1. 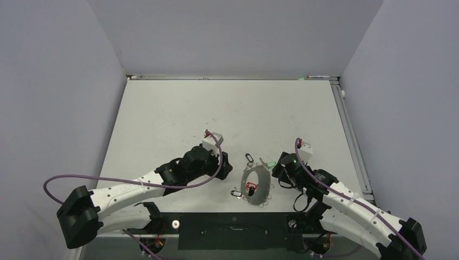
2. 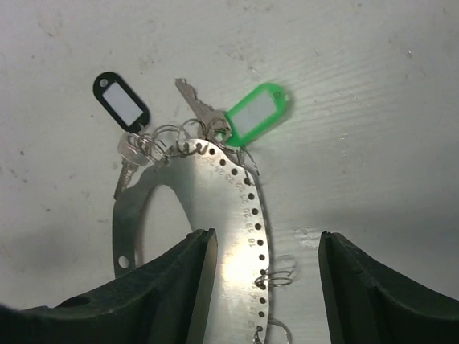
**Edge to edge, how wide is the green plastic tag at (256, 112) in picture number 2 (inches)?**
0.9 inches

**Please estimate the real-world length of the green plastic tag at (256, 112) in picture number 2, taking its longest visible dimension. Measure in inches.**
1.8 inches

